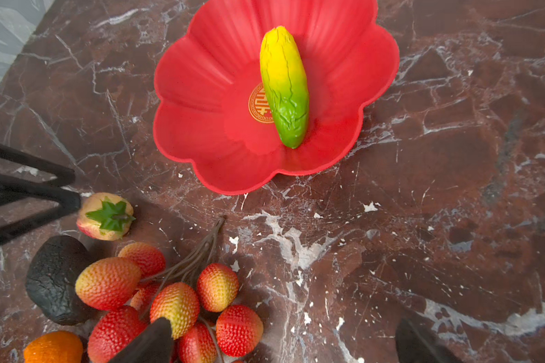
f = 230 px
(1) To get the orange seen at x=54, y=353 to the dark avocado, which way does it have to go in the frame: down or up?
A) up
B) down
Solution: A
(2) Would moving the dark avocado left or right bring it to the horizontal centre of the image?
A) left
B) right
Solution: B
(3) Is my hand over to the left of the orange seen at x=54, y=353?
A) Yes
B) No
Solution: B
